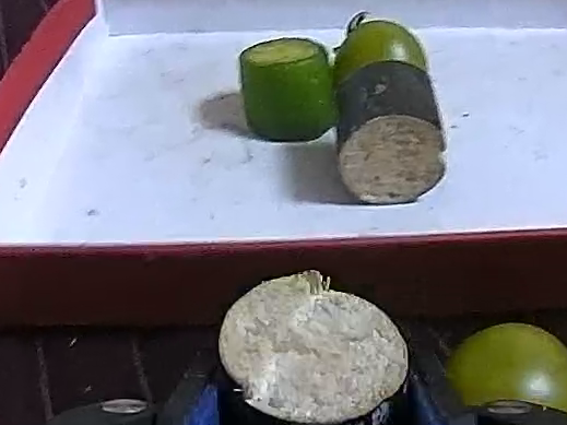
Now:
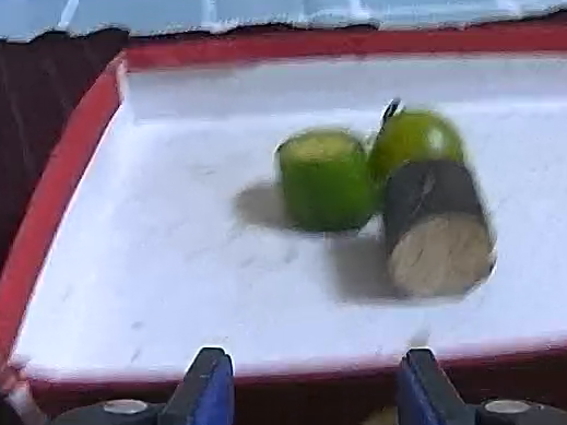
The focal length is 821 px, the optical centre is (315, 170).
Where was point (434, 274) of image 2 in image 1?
[385, 174]
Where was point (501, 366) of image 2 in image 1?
[438, 260]
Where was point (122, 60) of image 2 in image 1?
out of view
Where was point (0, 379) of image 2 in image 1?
out of view
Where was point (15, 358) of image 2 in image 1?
out of view
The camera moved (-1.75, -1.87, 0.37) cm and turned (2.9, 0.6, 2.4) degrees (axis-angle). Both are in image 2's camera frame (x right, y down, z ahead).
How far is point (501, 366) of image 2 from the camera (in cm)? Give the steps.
Same point in image 1: (438, 260)
Lens distortion: too large to triangulate
Depth ≈ 18.5 cm
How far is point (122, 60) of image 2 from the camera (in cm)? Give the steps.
Same point in image 1: out of view, so can't triangulate
Depth ≈ 33.8 cm
